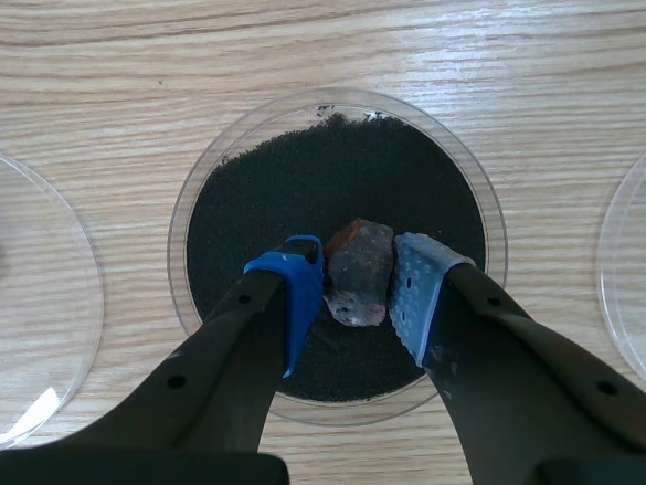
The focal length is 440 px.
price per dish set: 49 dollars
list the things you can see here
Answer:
gripper, rock, black grains, clear dishes, wooden surface
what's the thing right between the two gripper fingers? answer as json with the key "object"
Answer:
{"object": "rock"}
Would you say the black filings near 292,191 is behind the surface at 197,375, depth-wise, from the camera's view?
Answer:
yep
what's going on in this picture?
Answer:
a gripper with blue fingertips is holding a rough rock over a clear dish of black grains on a wooden surface.
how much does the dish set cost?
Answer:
49 dollars
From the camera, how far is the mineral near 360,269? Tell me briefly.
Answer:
Maybe 5.4 inches.
